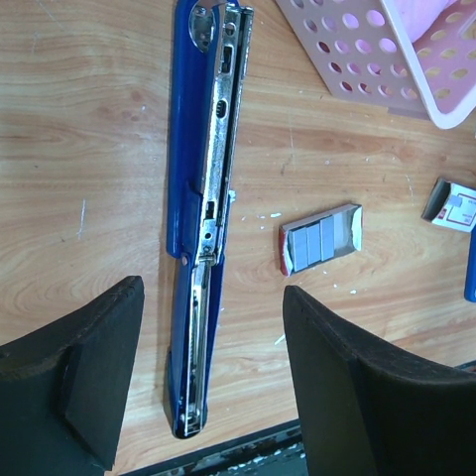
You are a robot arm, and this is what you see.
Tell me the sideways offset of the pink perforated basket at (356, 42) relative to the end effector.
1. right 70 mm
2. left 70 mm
1
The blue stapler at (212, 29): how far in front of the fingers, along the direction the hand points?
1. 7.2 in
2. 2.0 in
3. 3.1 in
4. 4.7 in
4
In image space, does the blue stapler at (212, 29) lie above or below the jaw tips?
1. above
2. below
1
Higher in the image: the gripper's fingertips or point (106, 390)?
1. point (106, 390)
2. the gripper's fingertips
2
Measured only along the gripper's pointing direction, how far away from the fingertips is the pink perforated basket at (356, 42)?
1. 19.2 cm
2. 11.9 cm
2
